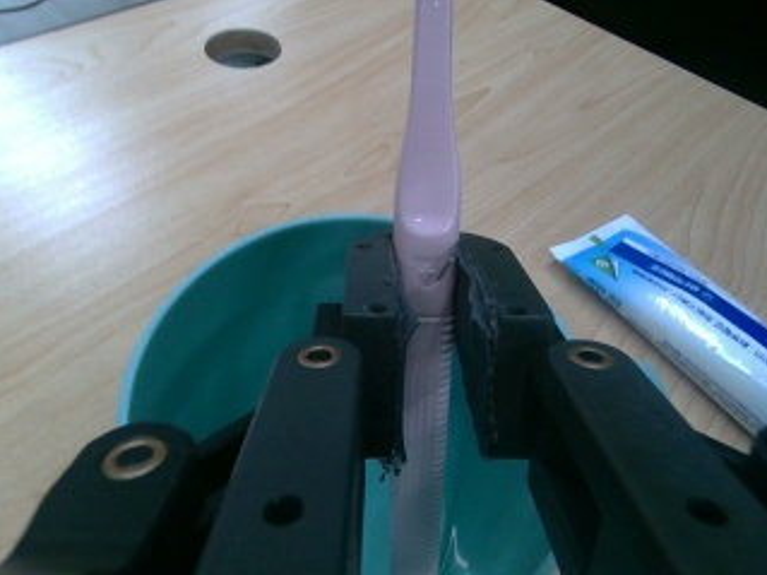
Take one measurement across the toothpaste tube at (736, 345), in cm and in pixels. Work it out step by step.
True size ≈ 3.7 cm
Opposite edges: (703, 389), (757, 318)
Size in the image = √((757 - 703)² + (389 - 318)²) = 89 px
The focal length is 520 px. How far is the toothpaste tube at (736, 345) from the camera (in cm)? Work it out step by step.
Distance = focal length × true size / size in the image = 520 × 3.7 / 89 = 21.6 cm
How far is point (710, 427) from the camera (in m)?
0.21
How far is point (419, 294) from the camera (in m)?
0.10
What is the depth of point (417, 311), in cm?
9.7
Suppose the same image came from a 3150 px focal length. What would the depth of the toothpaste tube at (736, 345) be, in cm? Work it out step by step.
Distance = focal length × true size / size in the image = 3150 × 3.7 / 89 = 131.0 cm
